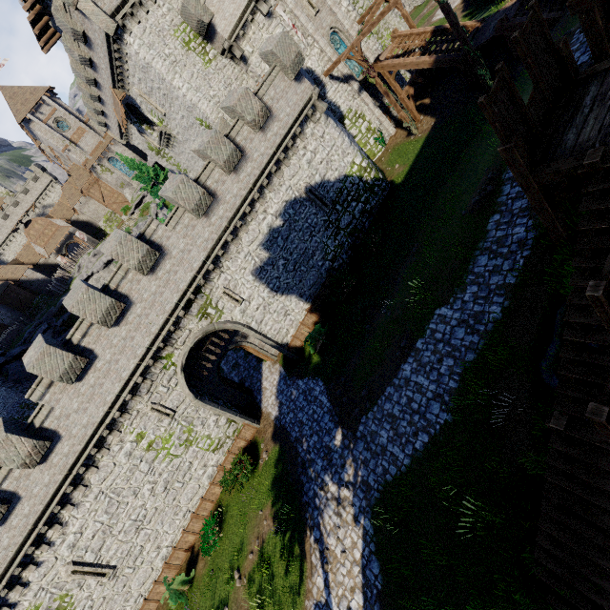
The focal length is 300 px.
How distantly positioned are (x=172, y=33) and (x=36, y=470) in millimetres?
28152

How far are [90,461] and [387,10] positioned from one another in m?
29.8

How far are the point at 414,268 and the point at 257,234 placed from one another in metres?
9.25

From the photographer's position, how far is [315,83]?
69.1 ft

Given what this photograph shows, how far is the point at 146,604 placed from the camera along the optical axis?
1745 cm

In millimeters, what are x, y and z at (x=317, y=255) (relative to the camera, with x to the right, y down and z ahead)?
(871, -3322, 20641)

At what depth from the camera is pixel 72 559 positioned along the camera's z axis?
15.7 metres

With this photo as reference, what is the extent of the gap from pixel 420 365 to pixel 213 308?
11.6 meters

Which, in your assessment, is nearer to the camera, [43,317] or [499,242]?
[499,242]

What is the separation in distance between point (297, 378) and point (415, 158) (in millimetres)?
17835

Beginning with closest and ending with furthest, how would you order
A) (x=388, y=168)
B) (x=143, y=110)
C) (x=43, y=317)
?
1. (x=388, y=168)
2. (x=143, y=110)
3. (x=43, y=317)

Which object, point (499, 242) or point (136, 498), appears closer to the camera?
point (499, 242)

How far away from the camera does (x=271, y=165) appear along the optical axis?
59.1 feet

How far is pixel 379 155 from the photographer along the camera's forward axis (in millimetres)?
27406

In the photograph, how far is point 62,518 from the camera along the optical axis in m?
15.3

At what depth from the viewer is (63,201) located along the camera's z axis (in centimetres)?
5319

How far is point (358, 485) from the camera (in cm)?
1217

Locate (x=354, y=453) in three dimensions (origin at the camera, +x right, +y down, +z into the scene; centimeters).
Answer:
(211, 637, 1312)

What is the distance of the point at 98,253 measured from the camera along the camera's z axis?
46562 mm

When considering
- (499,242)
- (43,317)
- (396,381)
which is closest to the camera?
(499,242)

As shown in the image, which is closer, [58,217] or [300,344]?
[300,344]

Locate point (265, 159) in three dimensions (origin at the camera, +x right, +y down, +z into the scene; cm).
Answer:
(-230, -846, 1775)

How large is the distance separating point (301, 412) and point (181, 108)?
993 inches
